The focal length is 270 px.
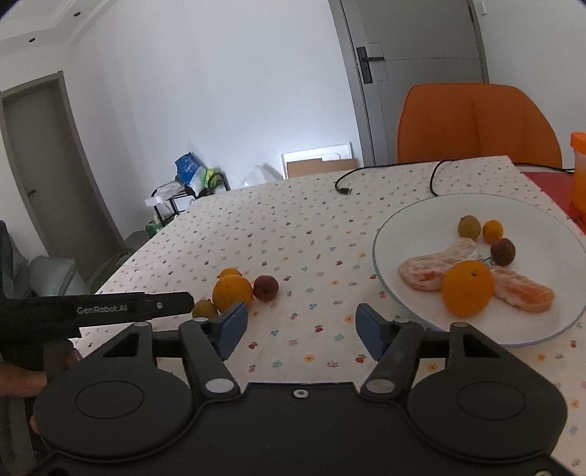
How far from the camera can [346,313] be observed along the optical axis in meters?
0.222

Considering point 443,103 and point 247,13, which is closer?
point 443,103

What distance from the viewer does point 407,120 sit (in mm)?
583

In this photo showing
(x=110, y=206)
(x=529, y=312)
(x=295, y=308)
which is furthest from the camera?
(x=110, y=206)

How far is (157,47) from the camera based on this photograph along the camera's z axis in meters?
1.443

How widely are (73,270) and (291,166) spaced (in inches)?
59.50

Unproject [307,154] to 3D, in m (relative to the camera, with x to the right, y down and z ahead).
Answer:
(0.042, -0.570, 1.710)

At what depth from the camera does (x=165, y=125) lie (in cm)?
179.7

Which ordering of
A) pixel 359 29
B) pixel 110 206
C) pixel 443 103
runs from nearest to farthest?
pixel 443 103 → pixel 359 29 → pixel 110 206

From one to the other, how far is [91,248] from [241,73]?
6.846 ft

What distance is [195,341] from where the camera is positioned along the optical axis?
7.7cm

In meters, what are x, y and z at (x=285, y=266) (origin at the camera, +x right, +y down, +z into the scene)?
(-0.017, 0.026, 0.303)

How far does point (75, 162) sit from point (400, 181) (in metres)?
2.779

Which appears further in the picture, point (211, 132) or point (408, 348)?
point (211, 132)

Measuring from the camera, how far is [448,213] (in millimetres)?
266

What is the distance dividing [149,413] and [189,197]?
2134 mm

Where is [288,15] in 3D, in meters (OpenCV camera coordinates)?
(-0.078, -1.375, 1.232)

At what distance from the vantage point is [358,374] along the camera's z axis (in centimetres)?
17.0

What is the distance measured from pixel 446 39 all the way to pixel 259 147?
1.423m

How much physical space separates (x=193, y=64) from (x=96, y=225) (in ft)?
5.769

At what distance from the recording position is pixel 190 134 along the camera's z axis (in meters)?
1.811

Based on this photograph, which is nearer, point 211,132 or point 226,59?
point 226,59

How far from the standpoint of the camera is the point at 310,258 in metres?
0.304
